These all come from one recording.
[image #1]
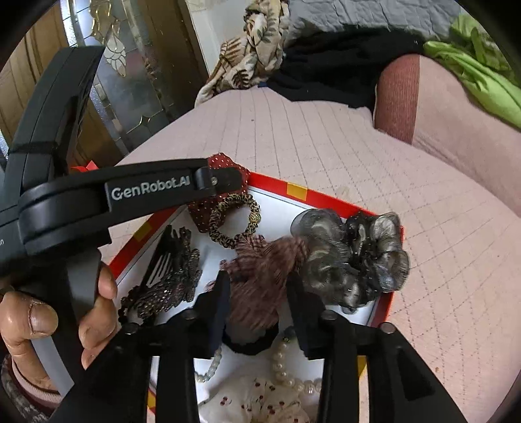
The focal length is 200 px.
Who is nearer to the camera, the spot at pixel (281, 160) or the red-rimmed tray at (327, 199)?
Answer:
the red-rimmed tray at (327, 199)
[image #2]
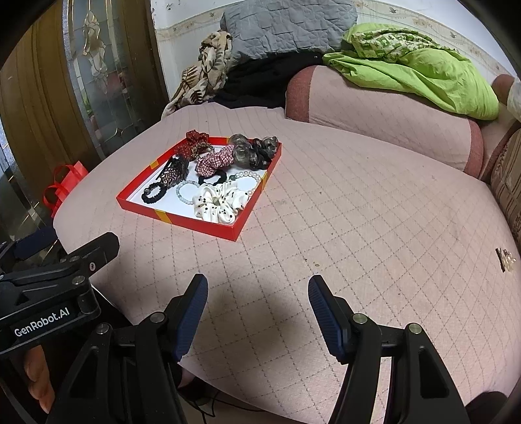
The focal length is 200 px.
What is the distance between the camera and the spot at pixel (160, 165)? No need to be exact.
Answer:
around 17 inches
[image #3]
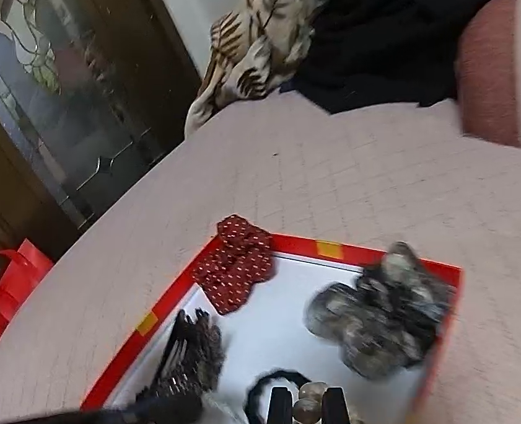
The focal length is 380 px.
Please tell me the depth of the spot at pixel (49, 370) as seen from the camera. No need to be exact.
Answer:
around 16 inches
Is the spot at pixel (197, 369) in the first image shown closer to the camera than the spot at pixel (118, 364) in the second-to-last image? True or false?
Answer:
false
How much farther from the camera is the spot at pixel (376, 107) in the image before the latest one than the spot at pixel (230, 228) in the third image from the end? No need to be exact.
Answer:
11 inches
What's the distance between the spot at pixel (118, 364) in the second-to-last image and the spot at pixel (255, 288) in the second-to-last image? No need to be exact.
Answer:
around 7 inches
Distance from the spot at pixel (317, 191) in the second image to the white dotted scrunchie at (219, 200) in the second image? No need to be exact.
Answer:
around 7 inches
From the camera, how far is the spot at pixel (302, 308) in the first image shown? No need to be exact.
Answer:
around 3 inches
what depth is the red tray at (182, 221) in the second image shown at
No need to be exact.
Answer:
around 11 inches
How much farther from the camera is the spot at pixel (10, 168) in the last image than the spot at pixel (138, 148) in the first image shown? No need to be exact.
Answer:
14 inches
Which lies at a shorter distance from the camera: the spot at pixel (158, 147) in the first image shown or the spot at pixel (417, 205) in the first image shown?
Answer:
the spot at pixel (417, 205) in the first image shown
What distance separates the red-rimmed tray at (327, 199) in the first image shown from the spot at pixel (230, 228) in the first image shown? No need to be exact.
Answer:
around 4 inches
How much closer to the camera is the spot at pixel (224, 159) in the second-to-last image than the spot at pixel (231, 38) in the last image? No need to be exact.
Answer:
15 inches
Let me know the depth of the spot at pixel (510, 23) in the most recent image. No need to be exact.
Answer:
around 16 inches
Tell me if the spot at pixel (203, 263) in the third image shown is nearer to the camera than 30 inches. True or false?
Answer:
true
